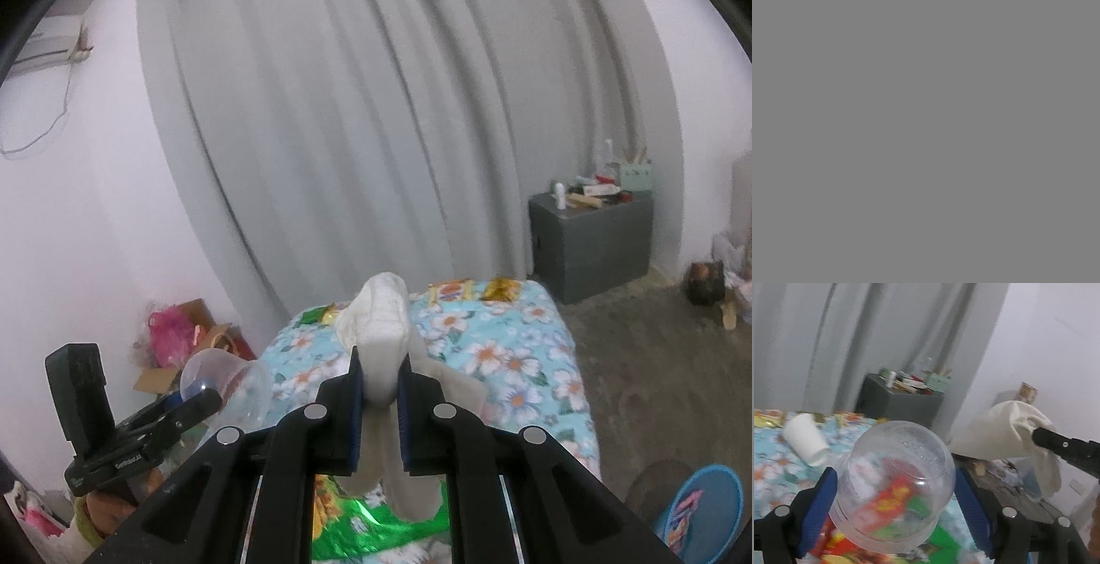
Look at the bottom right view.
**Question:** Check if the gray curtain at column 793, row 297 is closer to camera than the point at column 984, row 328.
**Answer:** yes

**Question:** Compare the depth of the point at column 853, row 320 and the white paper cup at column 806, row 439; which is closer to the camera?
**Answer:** the white paper cup at column 806, row 439

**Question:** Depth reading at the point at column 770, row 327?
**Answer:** 72.9 centimetres

